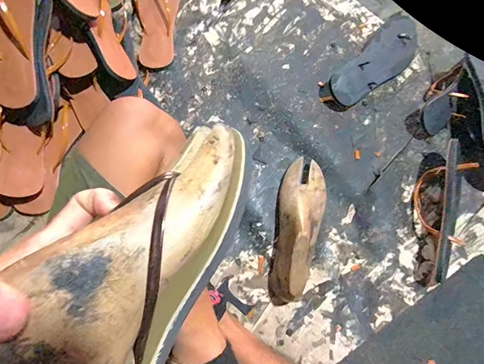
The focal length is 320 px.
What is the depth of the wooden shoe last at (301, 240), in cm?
52.9
